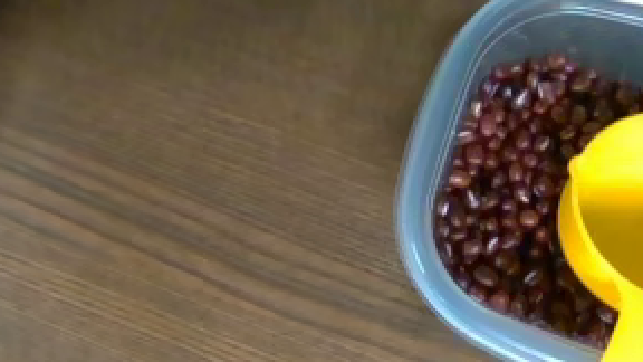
What's the camera depth reading for the spot at pixel (358, 316) (cm)? Estimated at 28.5 cm.
Depth to the spot at pixel (427, 300), please. (in cm) 21.5 cm, roughly.
Is it the spot at pixel (635, 296) or the spot at pixel (407, 103) that's farther from the camera? Looks like the spot at pixel (407, 103).
For my depth test, please say which of the spot at pixel (505, 61) and the spot at pixel (407, 45) is the farther object. The spot at pixel (407, 45) is the farther one.
depth from camera for the spot at pixel (572, 90)
(in cm) I'd say 25.4 cm.
I need the actual distance from the spot at pixel (505, 61) to the spot at pixel (407, 103), not the on-screen one. (in cm) Around 6.0 cm.
